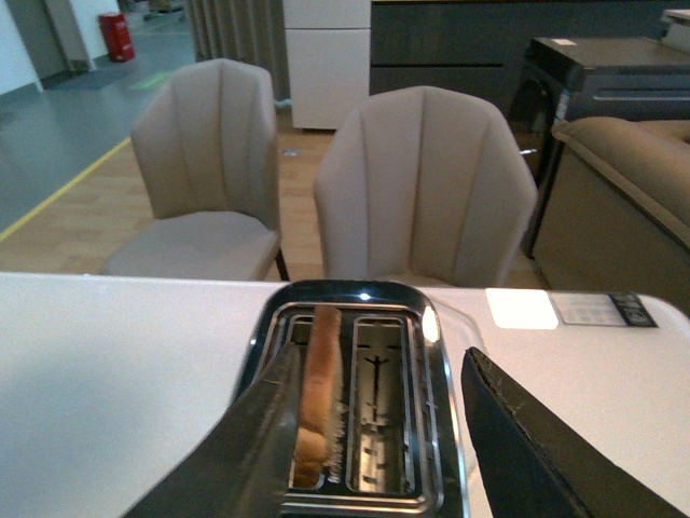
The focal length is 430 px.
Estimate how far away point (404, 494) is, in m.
0.24
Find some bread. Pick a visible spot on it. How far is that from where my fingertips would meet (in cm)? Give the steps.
Where the fingertips would meet: at (379, 360), depth ≈ 10.0 cm
Bread: at (321, 380), depth ≈ 26.7 cm
Forward = object depth - fingertip depth = 26.7 - 10.0 = 16.7 cm
Right of the fingertips ≈ -2.3 cm
Down from the fingertips ≈ 5.0 cm
Total distance = √(forward² + right² + down²) = √(16.7² + (-2.3)² + 5.0²) = 17.6 cm
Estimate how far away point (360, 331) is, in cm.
36.0
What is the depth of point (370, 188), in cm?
101.7
